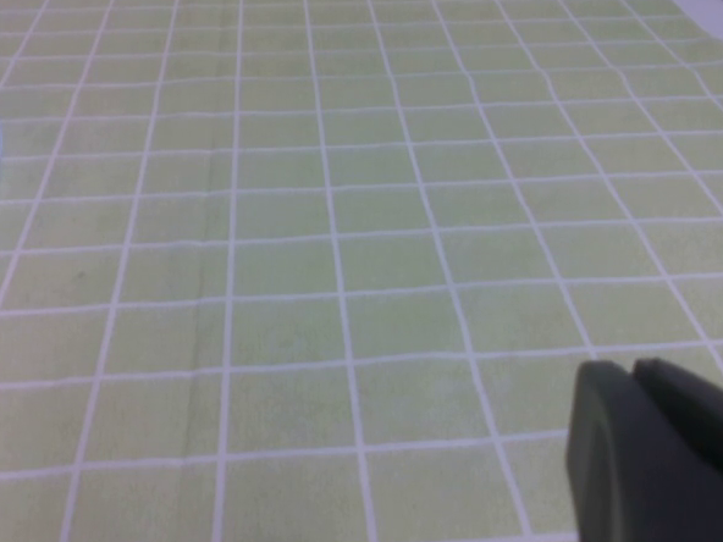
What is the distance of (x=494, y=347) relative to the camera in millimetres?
315

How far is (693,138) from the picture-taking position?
44.9cm

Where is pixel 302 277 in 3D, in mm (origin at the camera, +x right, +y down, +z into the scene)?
(-28, 3, 346)

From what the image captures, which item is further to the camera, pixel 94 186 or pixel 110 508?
pixel 94 186

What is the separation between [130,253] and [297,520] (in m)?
0.167

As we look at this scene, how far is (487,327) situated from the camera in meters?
0.323

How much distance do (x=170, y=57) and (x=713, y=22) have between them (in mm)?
413

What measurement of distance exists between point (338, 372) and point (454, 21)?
0.373 meters

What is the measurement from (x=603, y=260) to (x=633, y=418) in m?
0.276

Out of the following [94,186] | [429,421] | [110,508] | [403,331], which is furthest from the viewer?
[94,186]

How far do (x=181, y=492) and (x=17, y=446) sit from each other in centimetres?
6.5

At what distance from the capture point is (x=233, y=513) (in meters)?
0.252

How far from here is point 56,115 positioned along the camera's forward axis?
456 millimetres

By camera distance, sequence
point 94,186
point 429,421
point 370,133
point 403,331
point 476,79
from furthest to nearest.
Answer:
point 476,79, point 370,133, point 94,186, point 403,331, point 429,421

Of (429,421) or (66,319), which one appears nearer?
(429,421)

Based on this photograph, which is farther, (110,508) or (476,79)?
(476,79)

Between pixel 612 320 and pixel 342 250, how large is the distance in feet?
0.420

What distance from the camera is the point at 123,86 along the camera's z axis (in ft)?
1.597

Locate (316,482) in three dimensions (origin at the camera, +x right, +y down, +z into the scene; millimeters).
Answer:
(-16, 75, 262)

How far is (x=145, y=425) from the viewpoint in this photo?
0.279 m

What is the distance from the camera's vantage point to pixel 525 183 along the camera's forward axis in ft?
1.342

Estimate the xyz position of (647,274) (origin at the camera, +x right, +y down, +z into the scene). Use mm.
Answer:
(135, 1, 353)

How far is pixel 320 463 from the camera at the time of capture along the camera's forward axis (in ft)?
0.879
